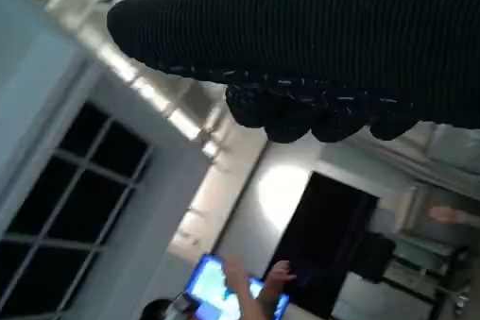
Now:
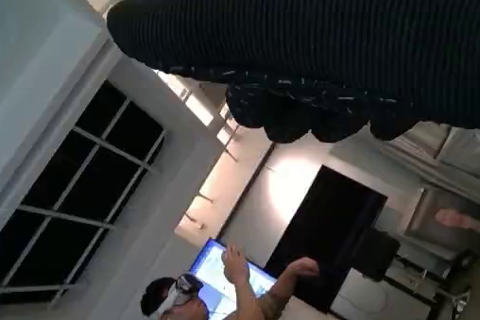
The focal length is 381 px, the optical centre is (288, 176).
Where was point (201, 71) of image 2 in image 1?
on the gripper
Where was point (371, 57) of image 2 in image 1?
on the gripper
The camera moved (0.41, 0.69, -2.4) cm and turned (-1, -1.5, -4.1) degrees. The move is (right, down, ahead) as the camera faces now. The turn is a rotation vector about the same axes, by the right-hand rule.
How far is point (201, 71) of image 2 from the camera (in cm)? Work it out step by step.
Match in image 1: it moves with the camera, so can't triangulate
Depth ~ 8.3 cm
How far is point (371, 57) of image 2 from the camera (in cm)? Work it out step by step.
Match in image 1: it moves with the camera, so can't triangulate
Depth ~ 6.6 cm
